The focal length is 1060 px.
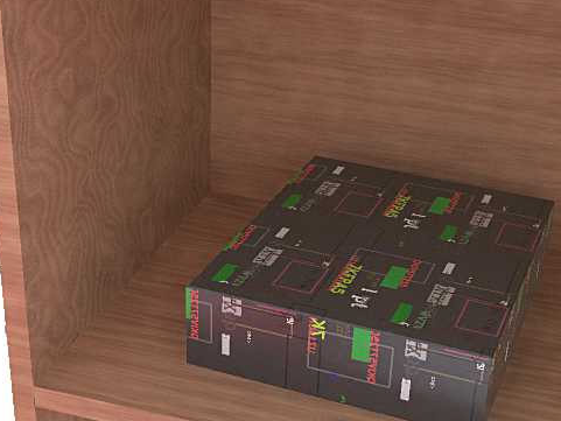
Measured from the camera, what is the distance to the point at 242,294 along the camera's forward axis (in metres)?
0.44

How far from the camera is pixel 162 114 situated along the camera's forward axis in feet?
1.76

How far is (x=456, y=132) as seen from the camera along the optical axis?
0.56 m

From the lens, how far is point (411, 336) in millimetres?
418

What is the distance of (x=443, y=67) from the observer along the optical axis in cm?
55.2

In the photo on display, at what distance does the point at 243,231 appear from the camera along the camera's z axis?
0.49 m

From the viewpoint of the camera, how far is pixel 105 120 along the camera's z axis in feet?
1.55
